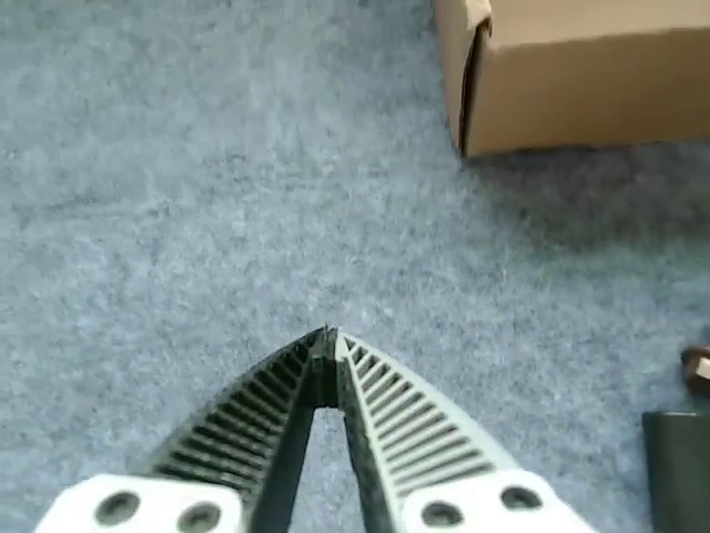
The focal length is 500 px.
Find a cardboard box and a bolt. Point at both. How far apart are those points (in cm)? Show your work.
Cardboard box: at (544, 72), depth ≈ 14.7 cm
Bolt: at (696, 355), depth ≈ 15.4 cm
Difference in the image plane ≈ 9.7 cm
Depth difference = 15.4 - 14.7 = 0.7 cm
Straight-line distance = √(difference in the image plane² + depth difference²) = √(9.7² + 0.7²) = 9.7 cm
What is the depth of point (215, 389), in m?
0.178
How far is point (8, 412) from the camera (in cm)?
18.5
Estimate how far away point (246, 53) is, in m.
0.228
